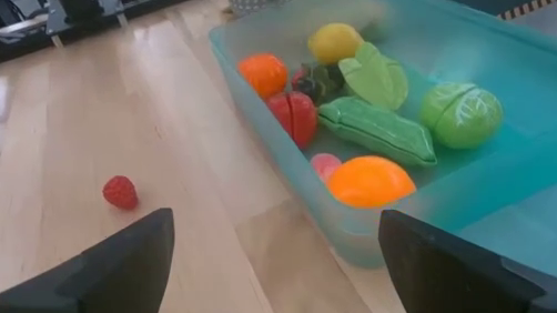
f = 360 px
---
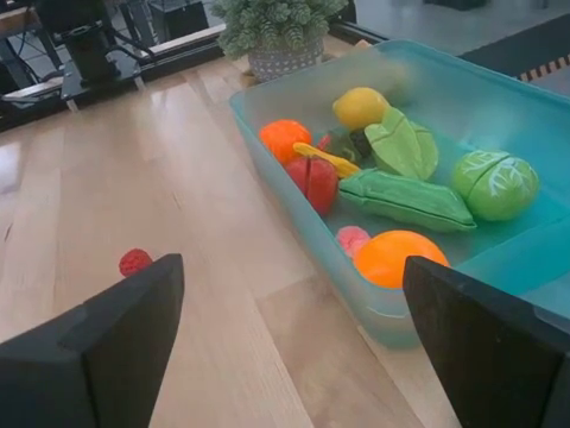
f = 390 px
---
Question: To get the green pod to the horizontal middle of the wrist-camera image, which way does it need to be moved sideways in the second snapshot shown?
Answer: left

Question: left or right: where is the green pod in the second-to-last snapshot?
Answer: right

